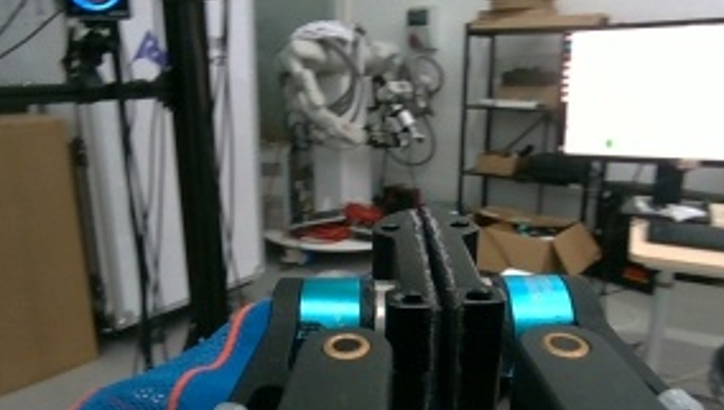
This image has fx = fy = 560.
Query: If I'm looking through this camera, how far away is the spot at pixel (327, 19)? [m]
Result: Somewhere near 3.68 meters.
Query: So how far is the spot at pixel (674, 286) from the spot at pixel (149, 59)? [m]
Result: They're about 1.92 meters apart.
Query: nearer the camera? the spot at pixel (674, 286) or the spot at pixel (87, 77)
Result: The spot at pixel (87, 77), by the look of it.
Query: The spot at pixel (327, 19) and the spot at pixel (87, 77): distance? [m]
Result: Somewhere around 2.65 meters.
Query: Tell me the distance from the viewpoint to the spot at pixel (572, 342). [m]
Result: Its depth is about 0.07 meters.
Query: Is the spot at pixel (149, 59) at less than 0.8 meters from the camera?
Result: no
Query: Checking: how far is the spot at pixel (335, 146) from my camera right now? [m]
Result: About 3.12 meters from the camera.
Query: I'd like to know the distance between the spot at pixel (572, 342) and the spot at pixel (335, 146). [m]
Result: About 3.08 meters, straight-line.
